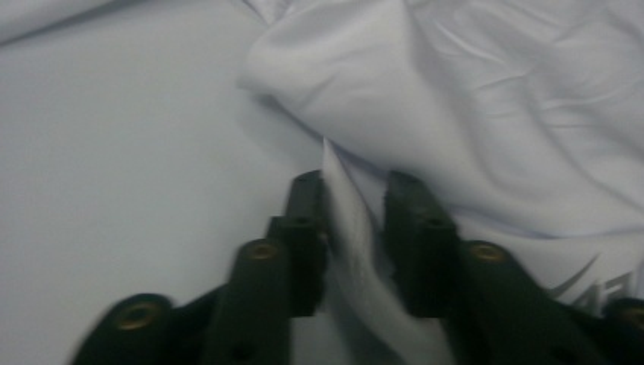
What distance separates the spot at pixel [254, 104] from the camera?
5.3 inches

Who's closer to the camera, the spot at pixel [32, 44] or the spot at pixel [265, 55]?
the spot at pixel [265, 55]

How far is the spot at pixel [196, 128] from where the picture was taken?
5.0 inches

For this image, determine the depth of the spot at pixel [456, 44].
5.9 inches

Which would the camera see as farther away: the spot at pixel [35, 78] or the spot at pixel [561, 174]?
the spot at pixel [35, 78]

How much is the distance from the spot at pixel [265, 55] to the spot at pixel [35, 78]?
4.4 inches

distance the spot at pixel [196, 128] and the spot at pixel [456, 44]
4.7 inches

